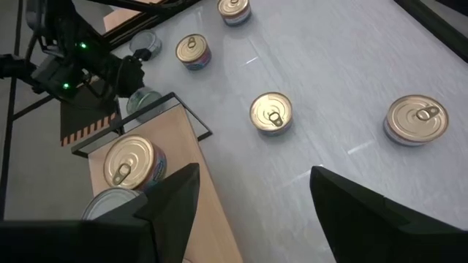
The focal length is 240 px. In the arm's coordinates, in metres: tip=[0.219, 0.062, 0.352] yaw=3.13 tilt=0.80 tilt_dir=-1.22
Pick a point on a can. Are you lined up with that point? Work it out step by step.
Can: at (417, 119)
Going straight down, the gripper lands at: (309, 212)
Error right in the image ~ 0.192 m
Error up in the image ~ 0.142 m
Image right, in the arm's axes = (cos(yaw), sin(yaw)) = (cos(3.13), sin(3.13)) = (-1.000, 0.012)
Image up, in the arm's axes = (-sin(yaw), cos(yaw)) = (-0.012, -1.000)
Move = error right * image right + error up * image up = 0.192 * (-1.000, 0.012) + 0.142 * (-0.012, -1.000) = (-0.194, -0.140) m
Goal = tip + move = (0.219, 0.062) + (-0.194, -0.140) = (0.025, -0.078) m
Length of the move = sqrt((-0.194)**2 + (-0.140)**2) = 0.239 m
Lined up (within 0.02 m)? 0.239 >= 0.02, so no
